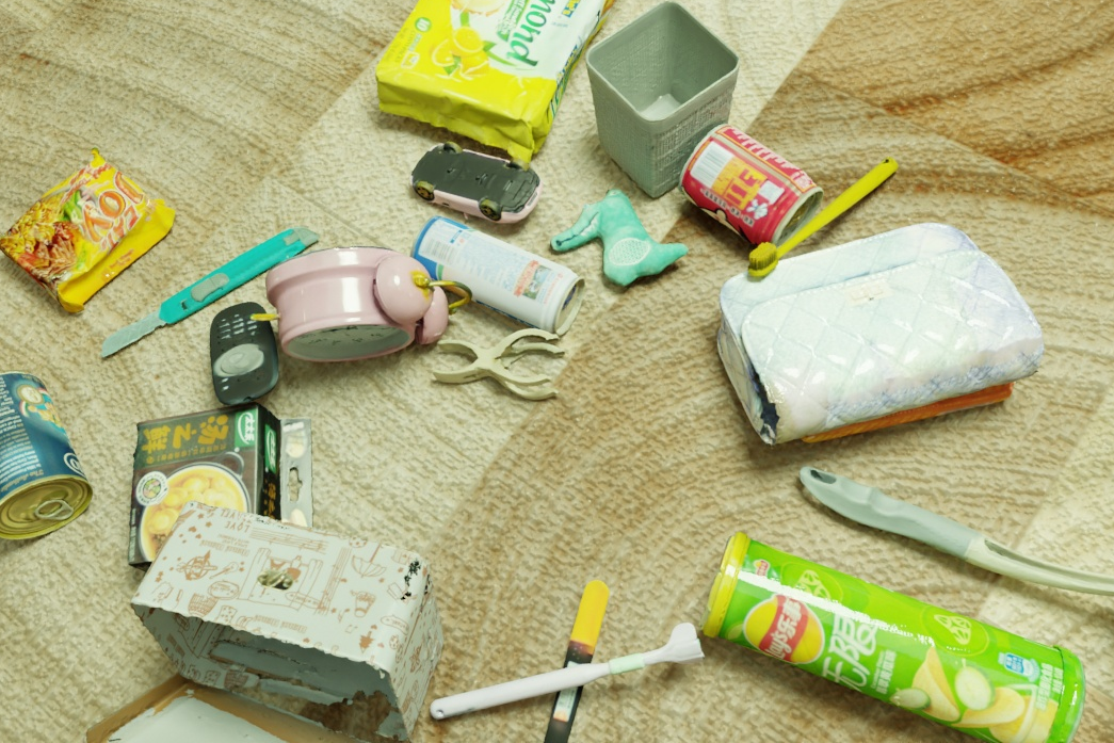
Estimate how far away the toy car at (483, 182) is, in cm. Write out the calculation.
Endpoints: (416, 164), (538, 201)
Physical size ≈ 10.7 cm
Size in pixels = √((538 − 416)² + (201 − 164)²) = 127 px
Focal length ≈ 980 px
Distance = focal length × physical size / size in pixels = 980 × 10.7 / 127 = 82.6 cm
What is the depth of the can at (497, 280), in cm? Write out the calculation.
Endpoints: (415, 241), (576, 308)
Physical size ≈ 13.7 cm
Size in pixels = √((576 − 415)² + (308 − 241)²) = 174 px
Distance = focal length × physical size / size in pixels = 980 × 13.7 / 174 = 77.2 cm
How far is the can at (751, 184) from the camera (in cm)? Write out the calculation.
Endpoints: (693, 150), (804, 225)
Physical size ≈ 10.5 cm
Size in pixels = √((804 − 693)² + (225 − 150)²) = 134 px
Distance = focal length × physical size / size in pixels = 980 × 10.5 / 134 = 76.8 cm
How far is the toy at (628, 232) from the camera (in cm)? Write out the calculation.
Endpoints: (585, 204), (663, 271)
Physical size ≈ 8.2 cm
Size in pixels = √((663 − 585)² + (271 − 204)²) = 103 px
Distance = focal length × physical size / size in pixels = 980 × 8.2 / 103 = 78.0 cm
